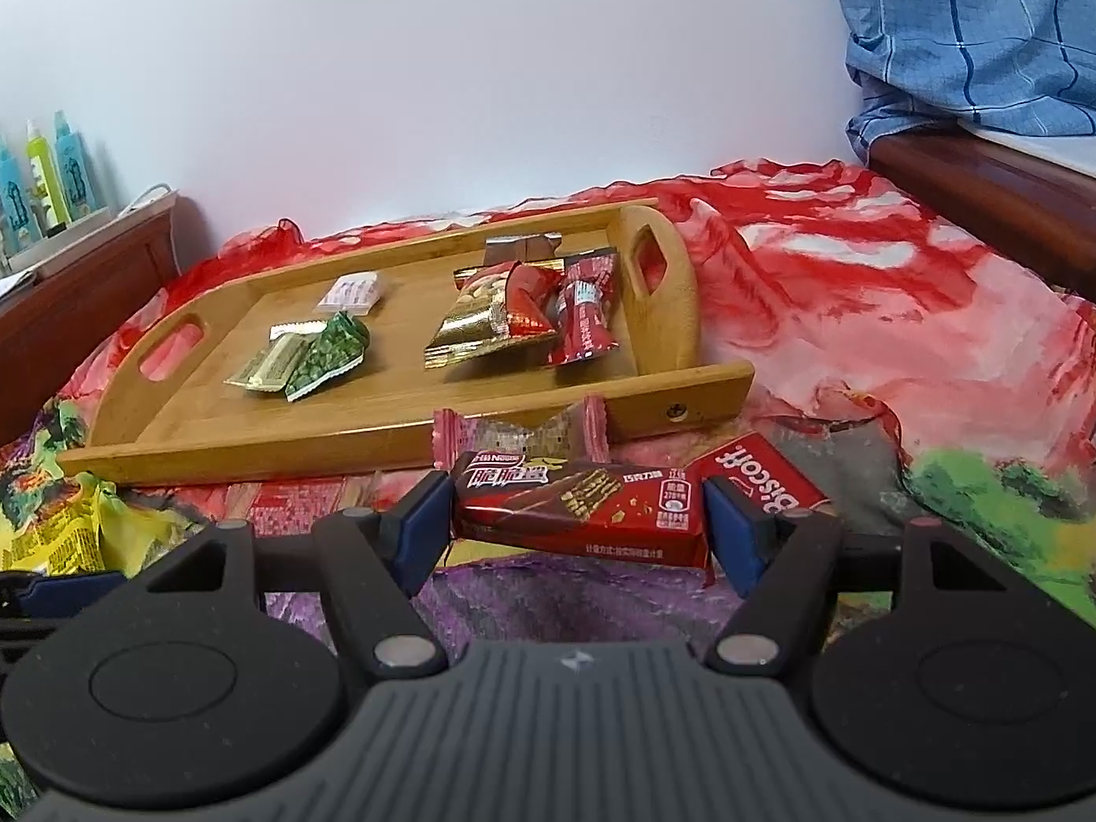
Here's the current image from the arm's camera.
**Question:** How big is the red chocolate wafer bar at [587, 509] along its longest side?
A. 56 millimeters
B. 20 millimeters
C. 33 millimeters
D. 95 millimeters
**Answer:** A

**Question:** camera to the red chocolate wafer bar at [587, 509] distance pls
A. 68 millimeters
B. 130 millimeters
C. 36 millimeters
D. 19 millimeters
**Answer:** B

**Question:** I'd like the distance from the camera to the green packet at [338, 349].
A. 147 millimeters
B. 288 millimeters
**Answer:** B

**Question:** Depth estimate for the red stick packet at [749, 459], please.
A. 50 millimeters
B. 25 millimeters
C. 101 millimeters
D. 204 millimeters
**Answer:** D

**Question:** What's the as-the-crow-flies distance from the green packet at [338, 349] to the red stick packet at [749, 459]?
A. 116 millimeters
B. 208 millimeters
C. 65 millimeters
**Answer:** B

